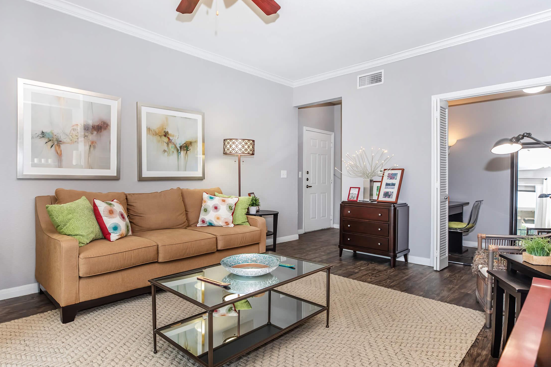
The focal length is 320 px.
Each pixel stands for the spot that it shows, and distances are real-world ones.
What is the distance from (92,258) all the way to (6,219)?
108 centimetres

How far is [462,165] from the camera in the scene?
17.1ft

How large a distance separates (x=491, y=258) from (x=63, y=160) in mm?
3734

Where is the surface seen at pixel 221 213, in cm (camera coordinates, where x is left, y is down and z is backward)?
(62, 35, -362)

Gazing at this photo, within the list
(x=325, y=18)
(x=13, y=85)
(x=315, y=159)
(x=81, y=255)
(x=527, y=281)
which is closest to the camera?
(x=527, y=281)

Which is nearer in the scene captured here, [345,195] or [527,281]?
[527,281]

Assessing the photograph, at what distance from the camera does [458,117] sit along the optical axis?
528 cm

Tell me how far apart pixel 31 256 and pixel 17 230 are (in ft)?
0.90

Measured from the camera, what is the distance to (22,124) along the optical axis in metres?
2.82

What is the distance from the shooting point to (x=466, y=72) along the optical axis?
3.74 m

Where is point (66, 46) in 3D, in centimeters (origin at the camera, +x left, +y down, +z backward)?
(203, -133, -308)

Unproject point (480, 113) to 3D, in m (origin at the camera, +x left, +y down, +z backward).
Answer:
(-3.22, -1.11, -5.08)

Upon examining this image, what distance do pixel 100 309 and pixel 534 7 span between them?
4.80 metres

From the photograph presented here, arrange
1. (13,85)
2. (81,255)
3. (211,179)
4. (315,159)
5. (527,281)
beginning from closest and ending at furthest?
1. (527,281)
2. (81,255)
3. (13,85)
4. (211,179)
5. (315,159)

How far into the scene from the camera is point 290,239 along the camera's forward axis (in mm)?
5322

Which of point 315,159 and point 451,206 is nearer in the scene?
point 451,206

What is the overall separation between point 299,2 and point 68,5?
7.22 feet

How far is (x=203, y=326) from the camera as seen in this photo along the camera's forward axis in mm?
1997

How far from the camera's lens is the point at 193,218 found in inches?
144

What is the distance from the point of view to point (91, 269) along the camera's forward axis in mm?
2358

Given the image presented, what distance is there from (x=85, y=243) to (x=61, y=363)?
0.97 m

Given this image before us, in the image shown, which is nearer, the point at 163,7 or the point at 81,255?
the point at 81,255

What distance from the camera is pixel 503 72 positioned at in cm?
349
